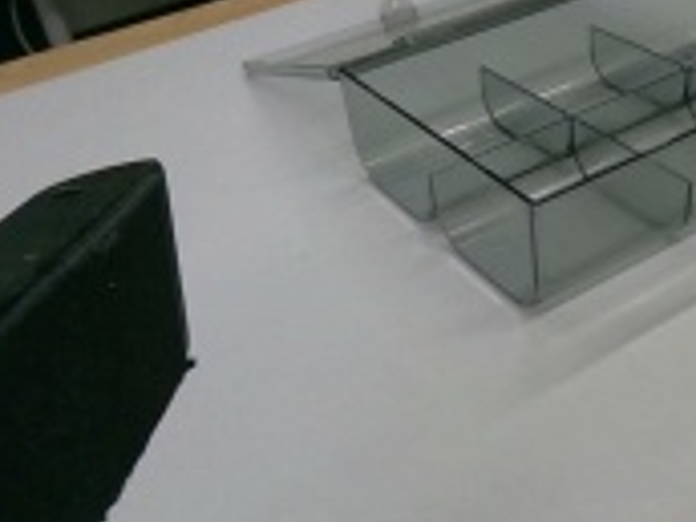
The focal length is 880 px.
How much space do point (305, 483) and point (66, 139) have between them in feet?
0.829

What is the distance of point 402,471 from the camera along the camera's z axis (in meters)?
0.233

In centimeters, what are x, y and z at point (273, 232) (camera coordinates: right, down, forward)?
(-2.6, -1.1, 33.6)

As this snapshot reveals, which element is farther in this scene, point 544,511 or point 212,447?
point 212,447

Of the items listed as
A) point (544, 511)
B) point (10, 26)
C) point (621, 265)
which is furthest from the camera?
point (10, 26)

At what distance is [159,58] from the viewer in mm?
490

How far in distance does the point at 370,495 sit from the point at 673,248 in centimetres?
13.4

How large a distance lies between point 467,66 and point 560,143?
0.058 m

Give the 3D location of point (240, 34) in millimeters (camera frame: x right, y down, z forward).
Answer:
(-57, -126, 502)

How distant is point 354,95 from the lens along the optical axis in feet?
1.071

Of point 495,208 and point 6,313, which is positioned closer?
point 6,313

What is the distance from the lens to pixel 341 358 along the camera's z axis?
27.3cm

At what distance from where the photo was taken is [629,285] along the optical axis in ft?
0.899

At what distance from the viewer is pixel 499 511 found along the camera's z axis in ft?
0.707

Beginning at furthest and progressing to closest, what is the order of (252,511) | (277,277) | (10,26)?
(10,26), (277,277), (252,511)

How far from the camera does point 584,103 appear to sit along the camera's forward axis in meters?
0.368

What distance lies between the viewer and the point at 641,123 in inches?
13.19

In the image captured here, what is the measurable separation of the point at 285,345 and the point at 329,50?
0.720 feet

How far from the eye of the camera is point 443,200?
0.291 meters

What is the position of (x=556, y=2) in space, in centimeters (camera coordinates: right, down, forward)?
(8.9, -11.1, 36.3)

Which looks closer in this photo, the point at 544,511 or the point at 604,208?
the point at 544,511

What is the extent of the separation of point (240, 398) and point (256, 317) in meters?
0.036

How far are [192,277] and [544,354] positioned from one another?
132 mm
